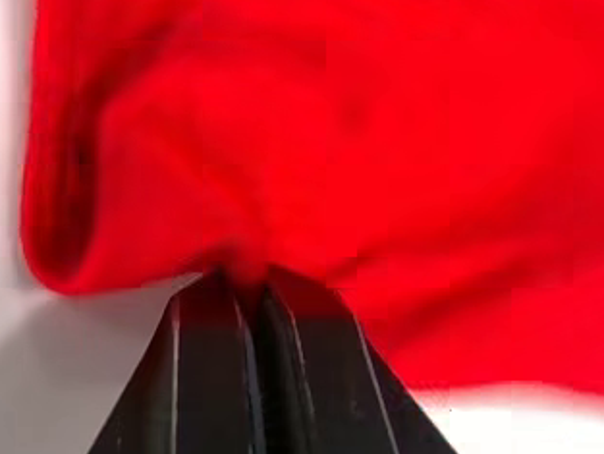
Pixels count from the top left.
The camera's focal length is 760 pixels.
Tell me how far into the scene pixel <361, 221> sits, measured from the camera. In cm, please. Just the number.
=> 10.9
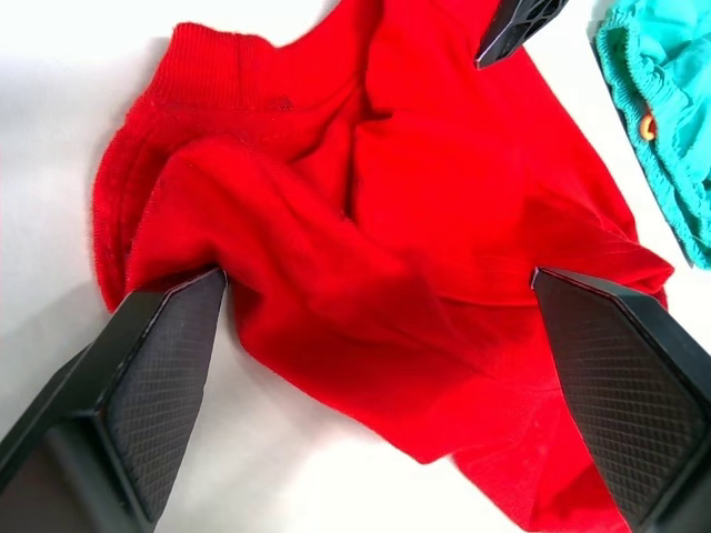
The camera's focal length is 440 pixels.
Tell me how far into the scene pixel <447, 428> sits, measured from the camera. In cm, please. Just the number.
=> 11.1
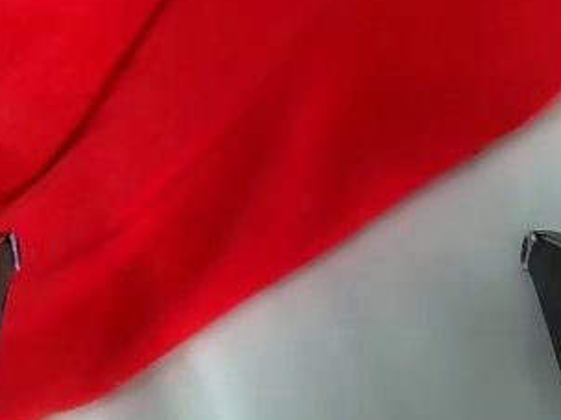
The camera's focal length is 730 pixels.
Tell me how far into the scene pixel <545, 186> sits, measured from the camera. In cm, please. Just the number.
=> 10.1
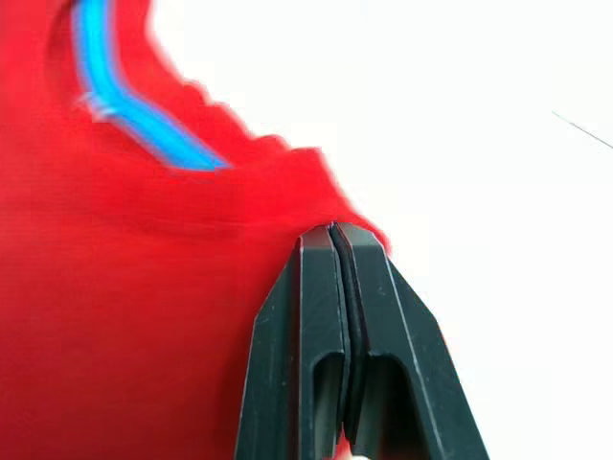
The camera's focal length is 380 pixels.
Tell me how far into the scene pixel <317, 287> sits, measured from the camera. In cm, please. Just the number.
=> 6.4
